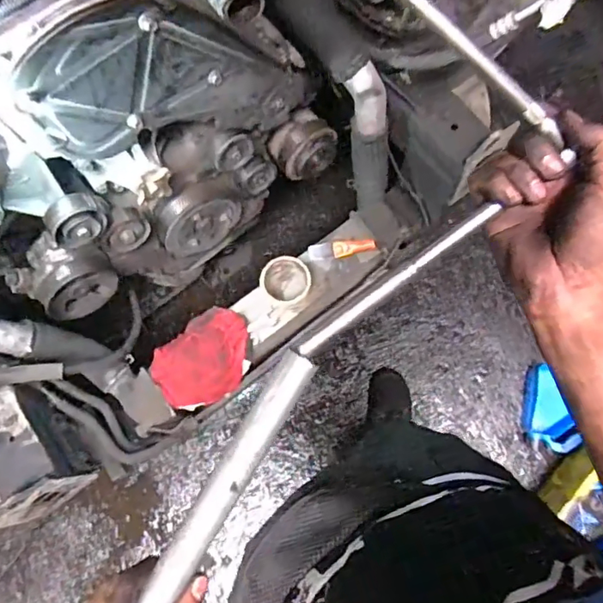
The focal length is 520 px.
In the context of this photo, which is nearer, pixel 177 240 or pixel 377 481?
pixel 377 481

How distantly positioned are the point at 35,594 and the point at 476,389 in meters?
1.264

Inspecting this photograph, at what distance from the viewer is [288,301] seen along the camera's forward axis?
38.31 inches

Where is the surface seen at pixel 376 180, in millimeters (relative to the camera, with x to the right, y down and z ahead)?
(145, -231, 999)

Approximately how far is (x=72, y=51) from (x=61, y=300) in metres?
0.439

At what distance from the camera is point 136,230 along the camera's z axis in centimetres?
82.5

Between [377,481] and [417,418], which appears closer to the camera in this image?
[377,481]

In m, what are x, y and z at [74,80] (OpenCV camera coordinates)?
(-0.241, -0.235, 0.559)

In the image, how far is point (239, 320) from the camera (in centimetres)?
96.1

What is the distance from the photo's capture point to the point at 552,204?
1.146ft

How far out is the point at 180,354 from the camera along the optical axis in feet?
3.084

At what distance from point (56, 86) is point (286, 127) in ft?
1.514

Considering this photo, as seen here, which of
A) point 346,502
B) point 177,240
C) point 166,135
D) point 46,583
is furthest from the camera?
point 46,583

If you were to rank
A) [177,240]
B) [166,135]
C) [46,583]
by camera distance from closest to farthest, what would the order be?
[166,135] → [177,240] → [46,583]

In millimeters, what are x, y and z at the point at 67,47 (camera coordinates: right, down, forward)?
(-237, -257, 534)

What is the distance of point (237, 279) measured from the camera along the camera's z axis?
60.91 inches

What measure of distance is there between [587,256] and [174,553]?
0.332 m

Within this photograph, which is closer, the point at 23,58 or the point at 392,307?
the point at 23,58

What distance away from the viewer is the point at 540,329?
0.342m

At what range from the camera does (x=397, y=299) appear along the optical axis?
4.777 feet

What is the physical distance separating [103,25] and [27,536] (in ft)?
4.345

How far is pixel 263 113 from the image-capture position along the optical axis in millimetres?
802

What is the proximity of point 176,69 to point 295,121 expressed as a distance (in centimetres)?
34.1
